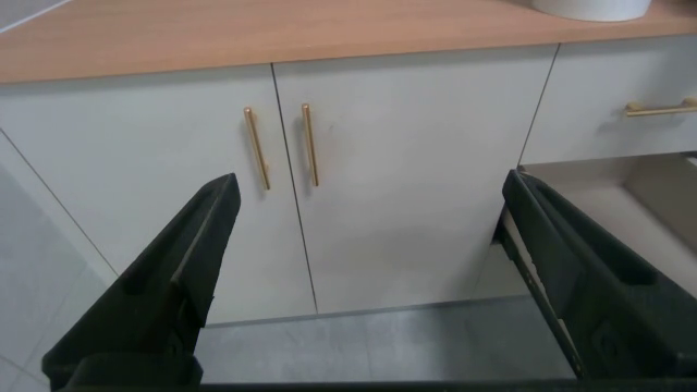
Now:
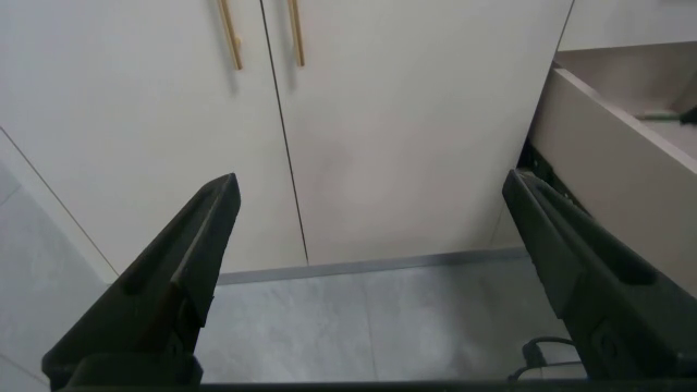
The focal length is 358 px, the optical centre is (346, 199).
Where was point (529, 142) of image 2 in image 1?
[502, 220]
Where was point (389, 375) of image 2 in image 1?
out of view
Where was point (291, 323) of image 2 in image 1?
[302, 361]
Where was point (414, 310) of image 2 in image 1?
[407, 349]
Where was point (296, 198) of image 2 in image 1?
[309, 266]
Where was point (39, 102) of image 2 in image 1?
[108, 210]
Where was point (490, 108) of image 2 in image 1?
[468, 201]
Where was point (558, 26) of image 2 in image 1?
[520, 147]
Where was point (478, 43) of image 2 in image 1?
[456, 160]
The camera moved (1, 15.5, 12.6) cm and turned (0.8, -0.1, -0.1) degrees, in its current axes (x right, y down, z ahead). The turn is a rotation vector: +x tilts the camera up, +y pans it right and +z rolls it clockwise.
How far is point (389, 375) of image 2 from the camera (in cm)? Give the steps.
Match in image 1: out of view, so can't triangulate
Depth ≈ 69.8 cm
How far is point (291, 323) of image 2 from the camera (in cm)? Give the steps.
Match in image 1: (302, 361)
Lens distortion: small
Without the rotation = (302, 361) rotated by (-0.8, 0.1, 0.1) degrees = (302, 367)
Shift in y = 367 − 323 = 44 px
Pixels from centre = 367 − 199 = 168 px
Depth = (focal length × move down − pixels from centre × move ahead) / shift = (358 × 15.5 − 168 × 12.6) / 44 = (5549 − 2116.8) / 44 = 3432.2 / 44 = 78.0 cm
